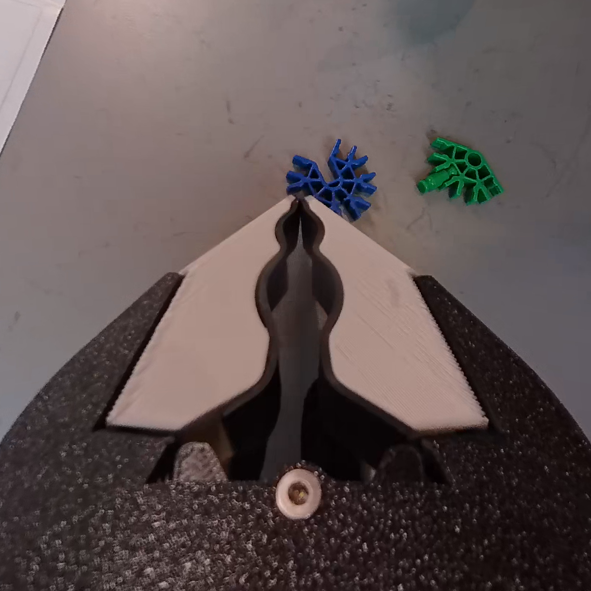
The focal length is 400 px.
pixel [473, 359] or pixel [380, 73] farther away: Pixel [380, 73]
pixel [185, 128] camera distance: 16.0 cm
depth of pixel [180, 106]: 16.0 cm
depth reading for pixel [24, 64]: 15.4 cm
